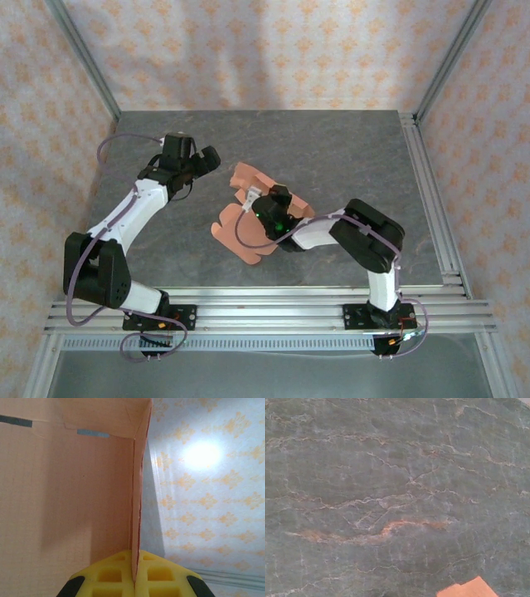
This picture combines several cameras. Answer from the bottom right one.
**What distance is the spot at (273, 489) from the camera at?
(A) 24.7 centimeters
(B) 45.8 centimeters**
A

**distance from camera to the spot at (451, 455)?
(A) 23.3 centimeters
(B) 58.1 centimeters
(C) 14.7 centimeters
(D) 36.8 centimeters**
D

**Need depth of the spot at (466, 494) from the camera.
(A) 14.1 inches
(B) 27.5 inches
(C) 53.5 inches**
A

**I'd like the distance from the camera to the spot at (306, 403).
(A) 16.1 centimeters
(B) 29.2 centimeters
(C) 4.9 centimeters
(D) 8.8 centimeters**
B

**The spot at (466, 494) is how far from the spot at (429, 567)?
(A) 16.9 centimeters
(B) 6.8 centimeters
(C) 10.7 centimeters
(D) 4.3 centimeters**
C

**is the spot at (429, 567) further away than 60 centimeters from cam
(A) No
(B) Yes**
A

